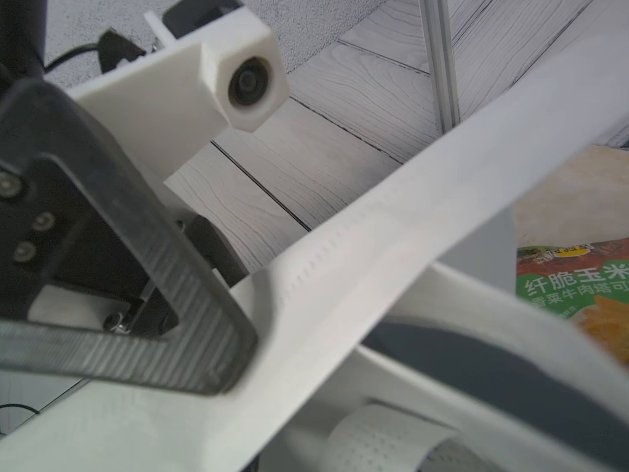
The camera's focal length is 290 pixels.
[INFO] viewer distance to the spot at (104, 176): 6.6 cm
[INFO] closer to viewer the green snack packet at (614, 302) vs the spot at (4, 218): the spot at (4, 218)
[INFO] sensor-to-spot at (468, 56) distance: 52.0 cm
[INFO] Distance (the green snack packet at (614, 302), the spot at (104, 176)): 32.4 cm
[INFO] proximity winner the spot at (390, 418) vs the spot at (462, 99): the spot at (390, 418)
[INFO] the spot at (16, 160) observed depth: 6.4 cm
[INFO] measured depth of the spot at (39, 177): 6.6 cm
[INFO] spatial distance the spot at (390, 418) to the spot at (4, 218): 9.9 cm
